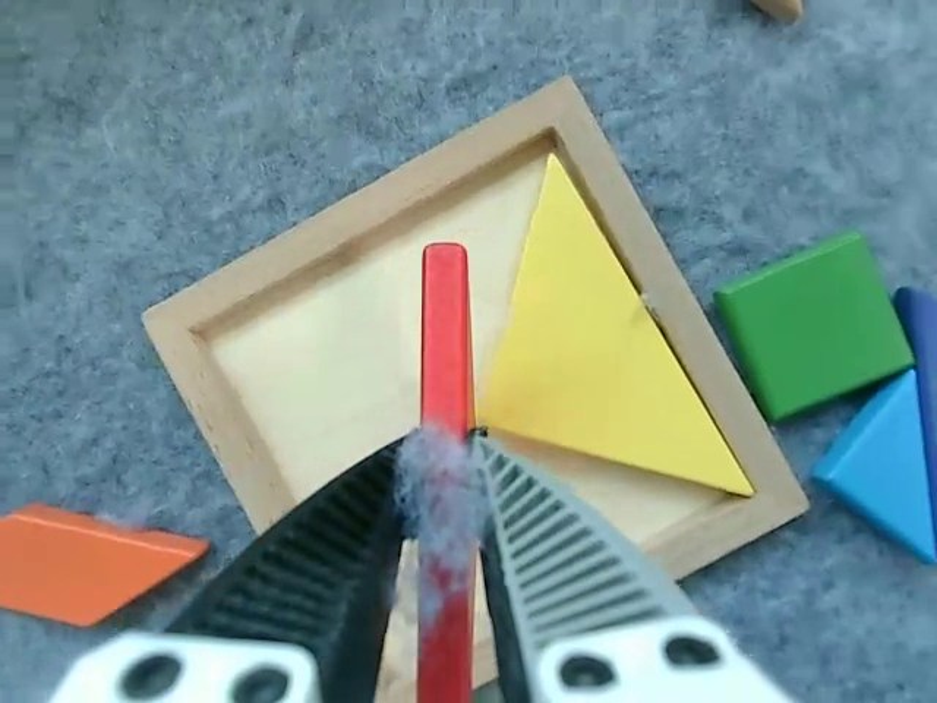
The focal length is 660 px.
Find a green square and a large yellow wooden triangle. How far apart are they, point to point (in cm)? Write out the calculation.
Green square: pixel (814, 328), depth ≈ 15.6 cm
Large yellow wooden triangle: pixel (587, 380), depth ≈ 15.7 cm
Gap across the image ≈ 5.4 cm
Depth gap = 15.7 - 15.6 = 0.1 cm
Total distance = sqrt(gap across the image^2 + depth gap^2) = sqrt(5.4^2 + 0.1^2) = 5.4 cm
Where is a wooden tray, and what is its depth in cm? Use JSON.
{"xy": [290, 350], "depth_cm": 16.8}
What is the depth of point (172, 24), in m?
0.172
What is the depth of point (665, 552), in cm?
15.8
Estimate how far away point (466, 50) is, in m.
0.168
